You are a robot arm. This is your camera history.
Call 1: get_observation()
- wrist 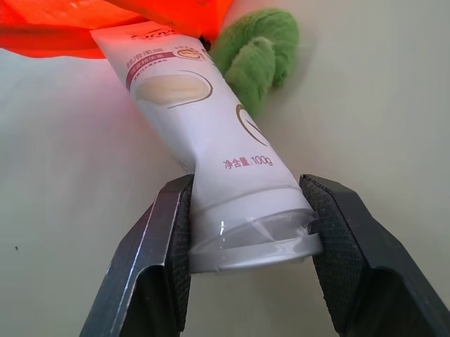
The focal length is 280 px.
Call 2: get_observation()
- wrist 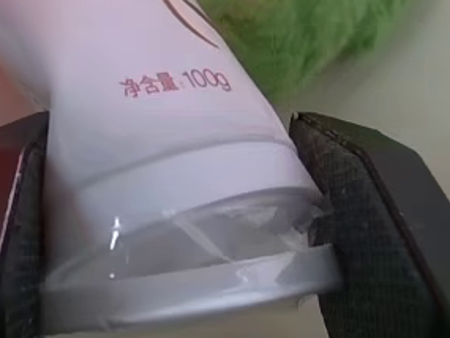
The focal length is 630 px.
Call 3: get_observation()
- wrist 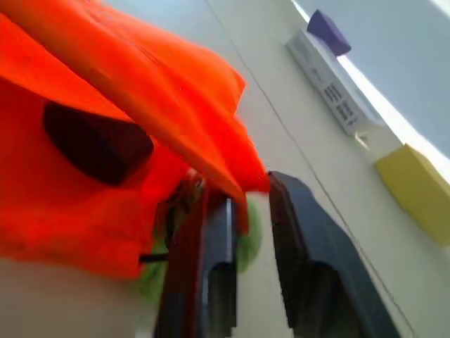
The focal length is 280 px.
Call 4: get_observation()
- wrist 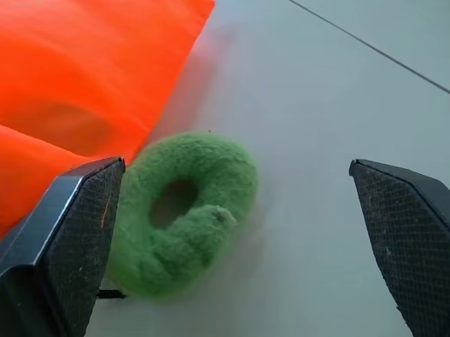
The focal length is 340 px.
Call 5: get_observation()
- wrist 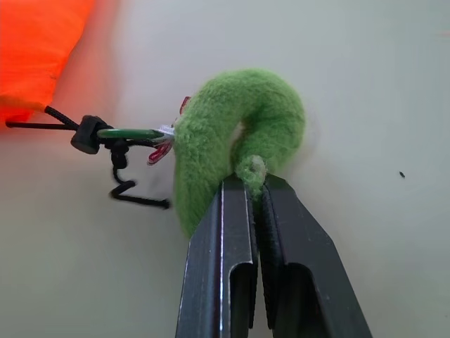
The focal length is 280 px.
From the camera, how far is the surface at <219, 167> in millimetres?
91
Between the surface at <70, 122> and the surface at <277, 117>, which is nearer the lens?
surface at <277, 117>
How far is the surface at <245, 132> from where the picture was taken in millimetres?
103
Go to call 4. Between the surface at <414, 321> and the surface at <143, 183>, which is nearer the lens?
surface at <414, 321>
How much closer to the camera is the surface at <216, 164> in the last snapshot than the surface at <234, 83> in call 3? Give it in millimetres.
117
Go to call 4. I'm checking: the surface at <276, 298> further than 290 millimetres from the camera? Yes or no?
no
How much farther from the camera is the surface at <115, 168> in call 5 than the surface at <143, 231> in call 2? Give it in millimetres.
39
